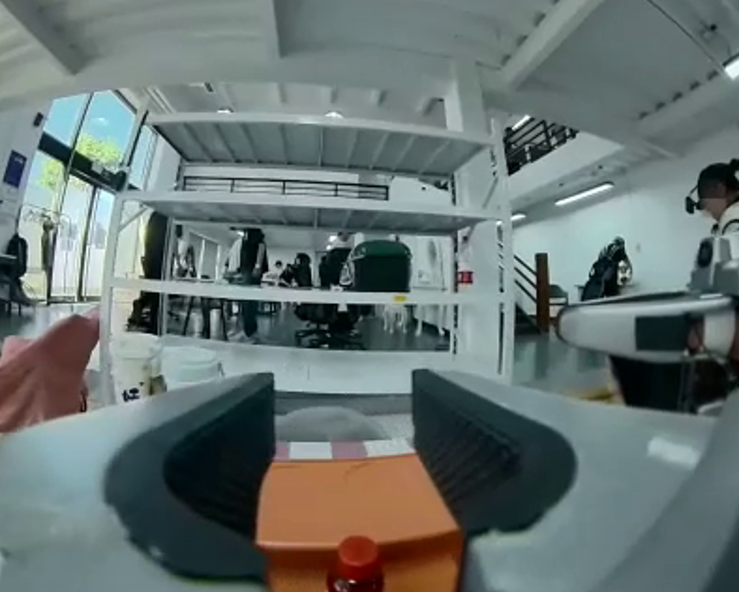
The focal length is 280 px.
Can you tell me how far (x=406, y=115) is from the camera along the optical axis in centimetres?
608.1

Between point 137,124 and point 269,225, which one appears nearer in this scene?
point 137,124

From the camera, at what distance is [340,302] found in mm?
1229

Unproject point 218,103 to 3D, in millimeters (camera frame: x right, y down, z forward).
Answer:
(-3539, -4398, 5037)

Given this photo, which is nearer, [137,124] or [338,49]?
[137,124]

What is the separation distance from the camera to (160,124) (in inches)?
40.25

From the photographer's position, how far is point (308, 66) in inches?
62.35

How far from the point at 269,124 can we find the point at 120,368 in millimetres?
1231

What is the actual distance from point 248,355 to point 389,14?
92.98 inches

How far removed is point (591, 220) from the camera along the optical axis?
4.091 m

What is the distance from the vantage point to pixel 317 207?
1.174 metres

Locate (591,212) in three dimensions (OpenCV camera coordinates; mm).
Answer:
(3802, -1216, 4057)

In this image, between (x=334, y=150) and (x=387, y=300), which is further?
(x=334, y=150)

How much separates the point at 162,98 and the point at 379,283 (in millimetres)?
6608

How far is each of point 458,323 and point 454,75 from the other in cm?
184.0

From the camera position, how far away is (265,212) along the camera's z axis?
136.0 centimetres

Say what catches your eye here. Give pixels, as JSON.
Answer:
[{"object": "box", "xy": [349, 504]}, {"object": "bottle", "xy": [353, 589]}]

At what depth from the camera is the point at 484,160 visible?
179.2cm
